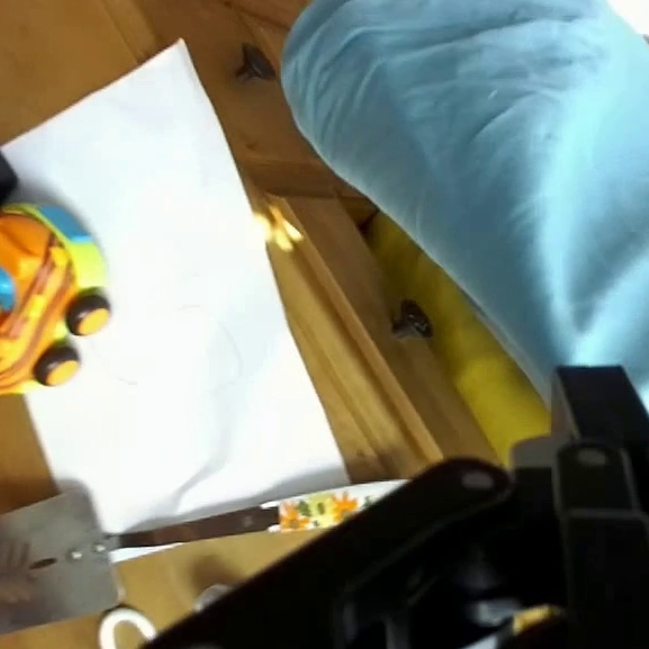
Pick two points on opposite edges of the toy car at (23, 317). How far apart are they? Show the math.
True size ≈ 11.0 cm
Opposite edges: (0, 211), (38, 385)
Size in pixels = √((38 − 0)² + (385 − 211)²) = 178 px
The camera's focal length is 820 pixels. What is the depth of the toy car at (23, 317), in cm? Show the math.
Distance from the camera = focal length × true size / size in pixels = 820 × 11.0 / 178 = 50.7 cm
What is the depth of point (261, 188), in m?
0.520
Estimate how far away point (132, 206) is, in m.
0.502
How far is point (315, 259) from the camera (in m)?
0.517
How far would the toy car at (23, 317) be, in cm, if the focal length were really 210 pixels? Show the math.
Distance from the camera = focal length × true size / size in pixels = 210 × 11.0 / 178 = 13.0 cm
